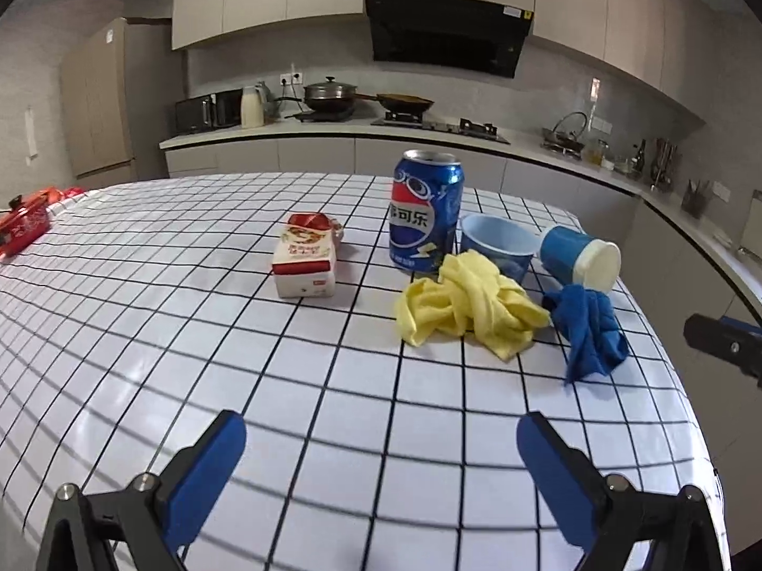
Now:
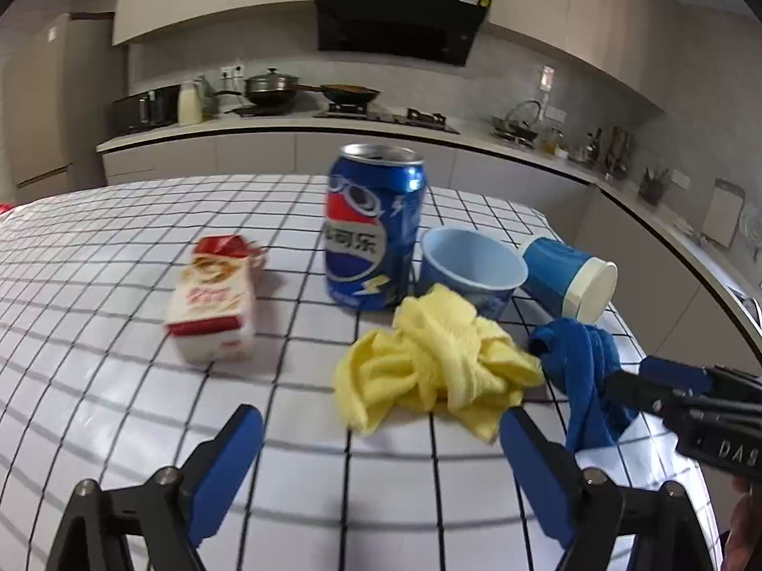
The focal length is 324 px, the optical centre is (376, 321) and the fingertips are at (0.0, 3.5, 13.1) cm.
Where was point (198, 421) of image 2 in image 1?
[290, 333]
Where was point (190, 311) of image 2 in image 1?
[291, 257]
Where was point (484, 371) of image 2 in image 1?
[500, 304]
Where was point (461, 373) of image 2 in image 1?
[483, 301]
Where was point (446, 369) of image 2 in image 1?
[472, 297]
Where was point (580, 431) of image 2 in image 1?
[577, 360]
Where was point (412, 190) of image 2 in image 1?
[453, 182]
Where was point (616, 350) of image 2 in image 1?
[611, 308]
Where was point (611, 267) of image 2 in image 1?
[613, 247]
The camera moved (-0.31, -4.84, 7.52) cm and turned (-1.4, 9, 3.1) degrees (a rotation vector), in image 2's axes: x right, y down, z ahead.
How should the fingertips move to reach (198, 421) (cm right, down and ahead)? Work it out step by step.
Same point in image 1: (290, 333)
Lens distortion: too large to triangulate
Depth by eye ≈ 15.6 cm
Right of the camera ≈ -10.0 cm
Down from the camera ≈ 5.6 cm
Offset = (right, down, depth) - fingertips = (-10.0, 5.6, 15.6) - (0.0, 3.5, 13.1) = (-10.0, 2.1, 2.5) cm
Between the fingers? no
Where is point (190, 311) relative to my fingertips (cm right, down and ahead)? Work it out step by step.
Same point in image 1: (291, 257)
Lens distortion: large, but it mostly cancels out here
Without the rotation = (291, 257) rotated by (1.4, -9, -3.1) degrees = (229, 251)
Parallax in y = 251 - 311 = -60 px
Pixels from centre = 251 - 321 = -70 px
Depth = (focal length × move down - pixels from centre × move ahead) / parallax = (324 × (-4.84) - (-70) × 7.52) / (-60) = (-1568.16 - (-526.4)) / (-60) = -1041.76 / (-60) = 17.4 cm
Right of the camera ≈ -11.4 cm
Down from the camera ≈ -0.6 cm
Offset = (right, down, depth) - fingertips = (-11.4, -0.6, 17.4) - (0.0, 3.5, 13.1) = (-11.4, -4.1, 4.3) cm
Between the fingers? no
